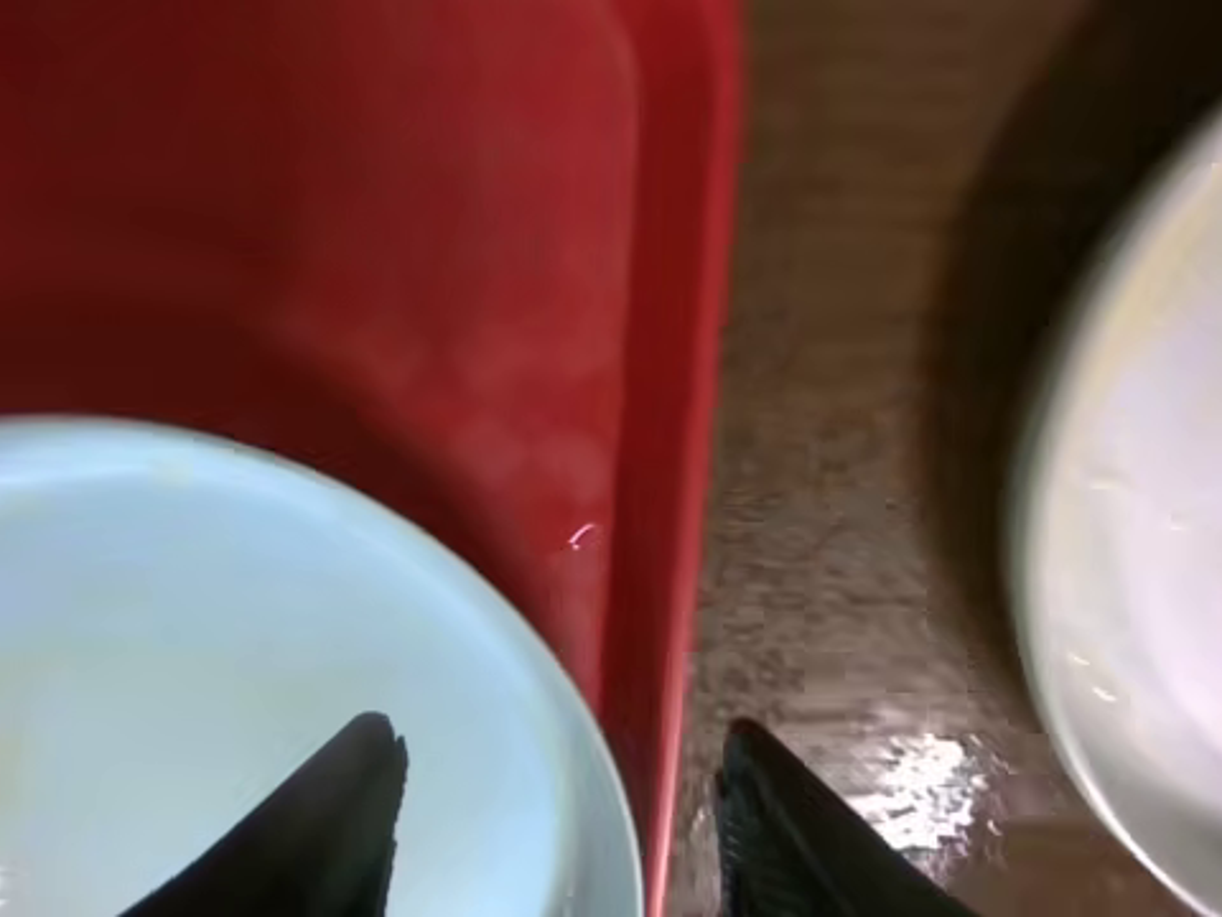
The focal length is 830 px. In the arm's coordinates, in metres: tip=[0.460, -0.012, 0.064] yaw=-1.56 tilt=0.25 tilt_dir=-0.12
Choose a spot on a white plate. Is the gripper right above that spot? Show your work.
White plate: at (156, 602)
Where the gripper would land: (541, 557)
Offset right in the image ≈ -0.077 m
Offset up in the image ≈ -0.008 m
Image right, in the arm's axes = (cos(yaw), sin(yaw)) = (cos(-1.56), sin(-1.56)) = (0.011, -1.000)
Image up, in the arm's axes = (-sin(yaw), cos(yaw)) = (1.000, 0.011)
Move = offset right × image right + offset up × image up = -0.077 × (0.011, -1.000) + (-0.008) × (1.000, 0.011) = (-0.009, 0.077) m
Goal = tip + move = (0.460, -0.012) + (-0.009, 0.077) = (0.451, 0.065) m
Length of the move = √((-0.009)² + 0.077²) = 0.078 m
Lined up (within 0.02 m)? 0.078 ≥ 0.02, so no
